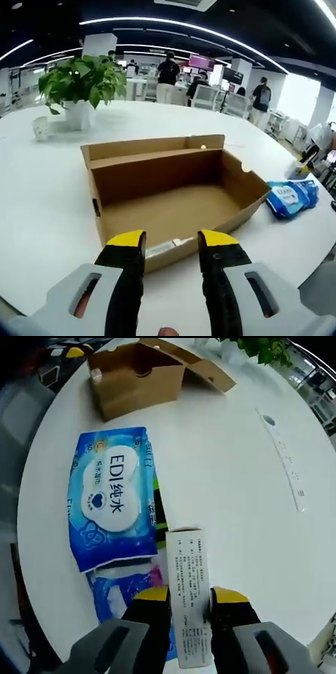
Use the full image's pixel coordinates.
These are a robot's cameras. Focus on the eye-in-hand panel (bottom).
Measured from the camera, the slim white carton at (190, 597) is 8.3 cm away.
Going straight from the slim white carton at (190, 597) to pixel (85, 523) covers 13.4 cm.
In camera coordinates, pixel (85, 523) has a depth of 15.0 cm.
Relative to pixel (179, 621), pixel (250, 486) is further back by 14.2 cm.
The camera is separated from pixel (281, 524) by 20.9 cm.
